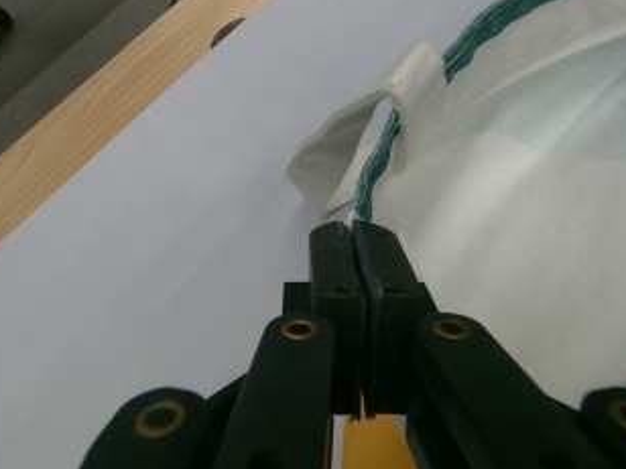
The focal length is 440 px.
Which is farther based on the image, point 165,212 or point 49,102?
point 49,102

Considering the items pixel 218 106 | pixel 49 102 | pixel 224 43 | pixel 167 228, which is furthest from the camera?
pixel 49 102

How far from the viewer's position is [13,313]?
24.7 centimetres

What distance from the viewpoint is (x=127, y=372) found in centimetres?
21.9

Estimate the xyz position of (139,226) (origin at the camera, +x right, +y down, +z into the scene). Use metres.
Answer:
(-0.101, -0.005, 0.254)

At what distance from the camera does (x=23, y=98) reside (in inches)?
50.21

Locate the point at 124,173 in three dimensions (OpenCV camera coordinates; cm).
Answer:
(-11.8, -3.8, 27.3)

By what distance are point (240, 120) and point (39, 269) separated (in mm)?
149

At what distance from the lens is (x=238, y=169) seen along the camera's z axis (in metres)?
0.26

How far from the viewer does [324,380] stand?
0.203ft

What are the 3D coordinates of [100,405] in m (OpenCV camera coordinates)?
(-0.105, 0.084, 0.215)

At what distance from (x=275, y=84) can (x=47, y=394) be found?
0.22 metres

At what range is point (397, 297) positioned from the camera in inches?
3.13

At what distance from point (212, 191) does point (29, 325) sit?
0.13 metres

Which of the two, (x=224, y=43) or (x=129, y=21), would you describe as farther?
(x=129, y=21)

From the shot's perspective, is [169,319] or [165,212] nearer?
[169,319]

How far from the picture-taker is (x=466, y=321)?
75 mm

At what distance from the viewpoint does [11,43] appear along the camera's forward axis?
1.39 meters

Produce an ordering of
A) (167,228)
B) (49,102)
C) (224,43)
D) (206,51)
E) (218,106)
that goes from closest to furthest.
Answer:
1. (167,228)
2. (218,106)
3. (224,43)
4. (206,51)
5. (49,102)

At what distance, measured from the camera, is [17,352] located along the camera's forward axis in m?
0.24

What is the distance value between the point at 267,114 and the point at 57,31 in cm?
146.8

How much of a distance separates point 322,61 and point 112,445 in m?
0.26

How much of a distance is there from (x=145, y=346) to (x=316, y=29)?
0.727 feet
